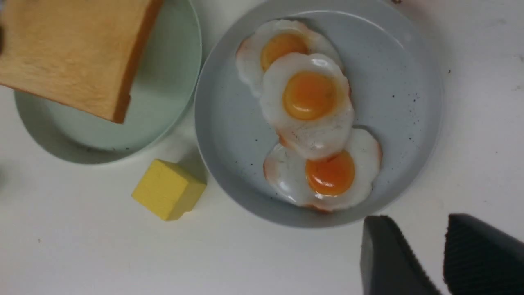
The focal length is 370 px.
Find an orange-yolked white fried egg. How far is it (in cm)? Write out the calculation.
Position in the image: (283, 37)
Opposite edges: (237, 68), (324, 37)
Span in the image = √((324 - 237)² + (68 - 37)²) = 92 px
Actual span ≈ 7.6 cm
Depth = focal length × actual span / span in the image = 370 × 7.6 / 92 = 30.6 cm
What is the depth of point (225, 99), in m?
0.32
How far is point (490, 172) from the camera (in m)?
0.27
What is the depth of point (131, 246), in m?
0.32
